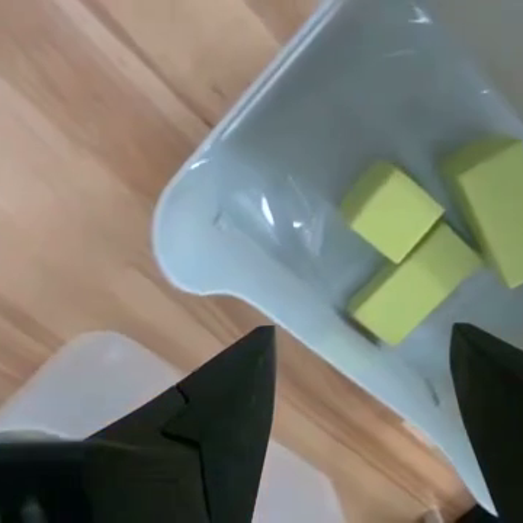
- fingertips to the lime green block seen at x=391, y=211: 3.7 inches
